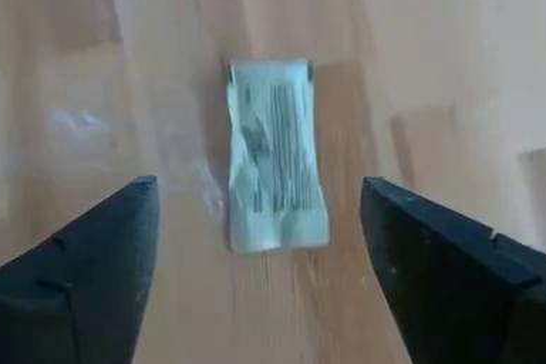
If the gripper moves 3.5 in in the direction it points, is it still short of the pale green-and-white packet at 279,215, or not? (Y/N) N
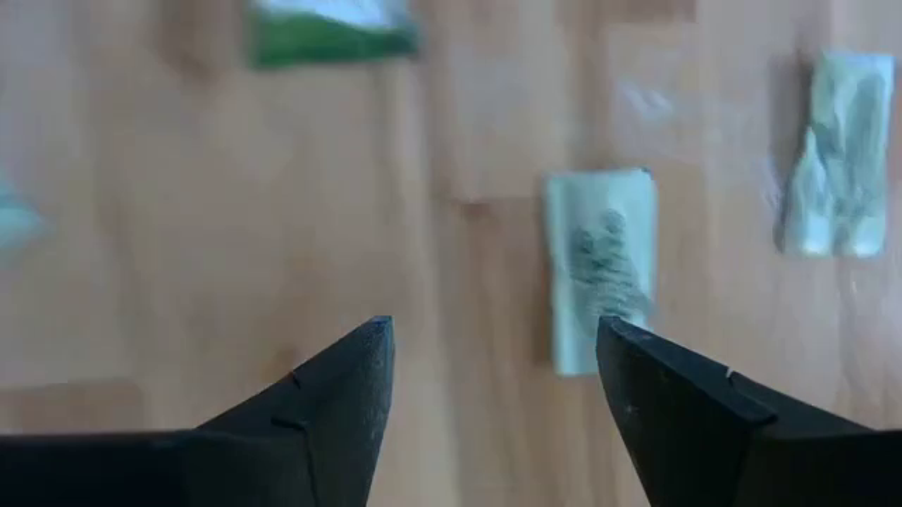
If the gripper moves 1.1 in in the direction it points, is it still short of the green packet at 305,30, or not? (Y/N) Y
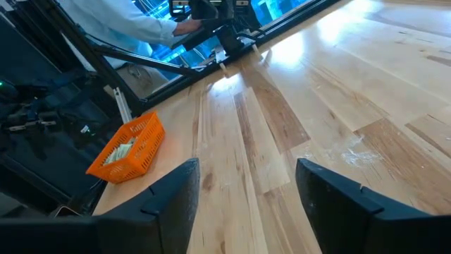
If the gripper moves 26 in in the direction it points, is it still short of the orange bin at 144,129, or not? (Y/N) N
